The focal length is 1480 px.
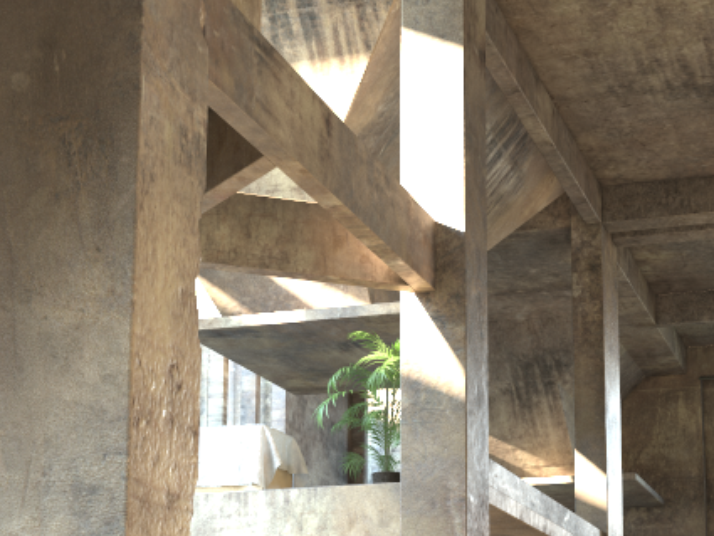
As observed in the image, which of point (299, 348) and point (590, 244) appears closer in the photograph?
point (299, 348)

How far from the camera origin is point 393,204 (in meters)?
12.5

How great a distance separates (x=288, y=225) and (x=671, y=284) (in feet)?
44.4

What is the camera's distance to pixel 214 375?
18928mm

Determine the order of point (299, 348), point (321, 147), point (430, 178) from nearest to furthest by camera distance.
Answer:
point (321, 147), point (430, 178), point (299, 348)

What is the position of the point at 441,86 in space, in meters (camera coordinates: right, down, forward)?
(0.79, -1.65, 13.99)

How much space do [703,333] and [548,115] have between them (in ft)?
37.4

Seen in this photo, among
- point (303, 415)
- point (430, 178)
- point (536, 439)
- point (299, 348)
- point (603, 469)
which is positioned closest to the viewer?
point (430, 178)

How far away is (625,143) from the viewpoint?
19.5 m

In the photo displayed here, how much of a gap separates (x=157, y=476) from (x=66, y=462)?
1.23 feet

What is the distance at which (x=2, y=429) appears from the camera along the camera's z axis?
6406 mm

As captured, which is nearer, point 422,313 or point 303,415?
point 422,313

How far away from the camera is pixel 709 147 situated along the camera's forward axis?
19.5m

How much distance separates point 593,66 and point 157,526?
1218 centimetres

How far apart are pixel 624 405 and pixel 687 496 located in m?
2.28

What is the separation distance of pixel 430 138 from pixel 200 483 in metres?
4.11

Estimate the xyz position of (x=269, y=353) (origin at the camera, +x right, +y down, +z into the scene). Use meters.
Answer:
(-1.01, 1.01, 17.49)

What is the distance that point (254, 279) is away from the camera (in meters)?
16.8

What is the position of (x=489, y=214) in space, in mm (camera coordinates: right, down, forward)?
(1743, -698, 19598)

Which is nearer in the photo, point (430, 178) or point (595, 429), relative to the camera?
point (430, 178)

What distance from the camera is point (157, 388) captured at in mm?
6454

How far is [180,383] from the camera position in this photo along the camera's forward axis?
6.66 meters

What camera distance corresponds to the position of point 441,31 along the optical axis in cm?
1416
